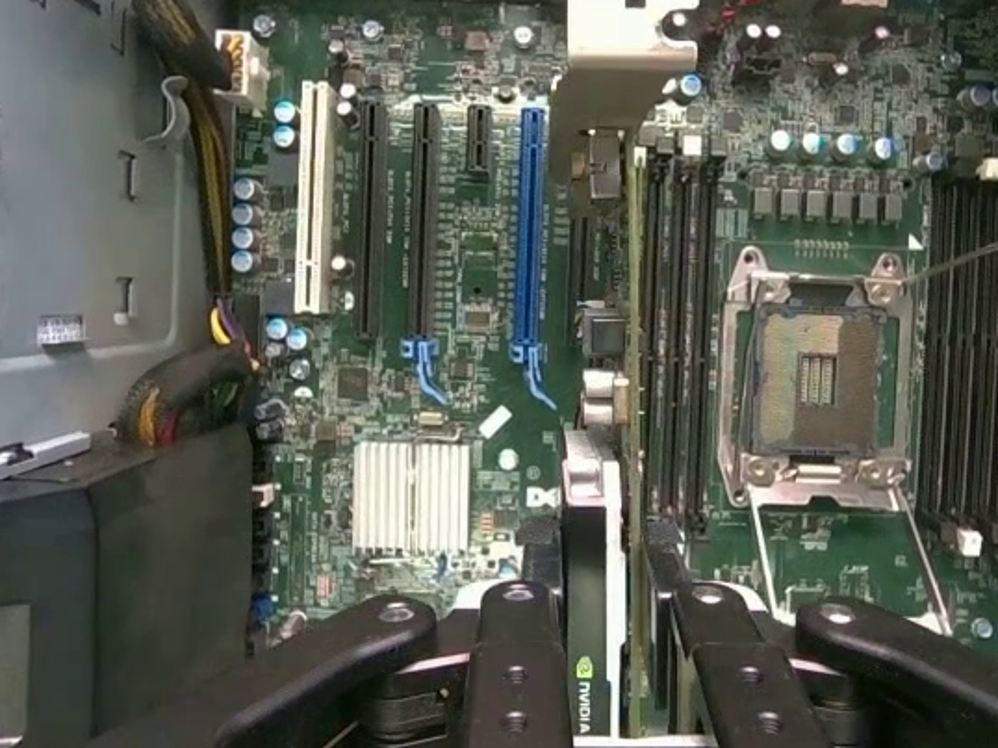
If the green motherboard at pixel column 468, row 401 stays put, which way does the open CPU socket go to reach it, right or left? Left.
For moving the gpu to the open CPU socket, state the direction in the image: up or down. Up.
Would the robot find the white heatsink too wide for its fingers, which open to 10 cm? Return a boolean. False
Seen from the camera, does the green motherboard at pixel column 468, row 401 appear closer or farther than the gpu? Farther.
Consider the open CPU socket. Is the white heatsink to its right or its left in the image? Left.
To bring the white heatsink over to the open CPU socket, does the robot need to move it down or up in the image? Up.
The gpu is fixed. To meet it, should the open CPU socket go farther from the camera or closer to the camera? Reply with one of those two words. Closer.
